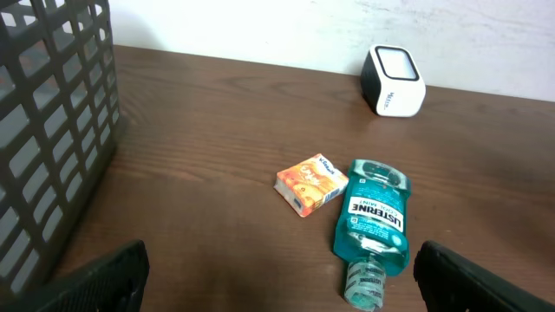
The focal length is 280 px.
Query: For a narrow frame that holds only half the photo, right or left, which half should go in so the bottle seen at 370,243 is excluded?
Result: left
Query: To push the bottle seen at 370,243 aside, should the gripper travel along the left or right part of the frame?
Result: right
